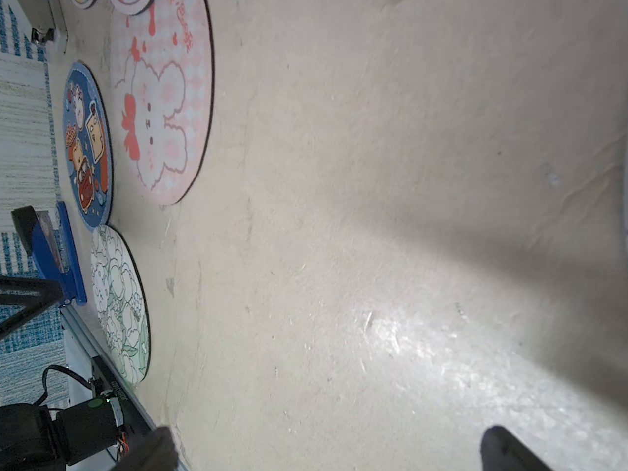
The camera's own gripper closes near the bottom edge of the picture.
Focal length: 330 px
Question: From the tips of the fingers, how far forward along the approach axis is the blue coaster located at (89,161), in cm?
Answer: 34.1

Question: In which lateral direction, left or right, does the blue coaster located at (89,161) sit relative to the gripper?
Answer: left

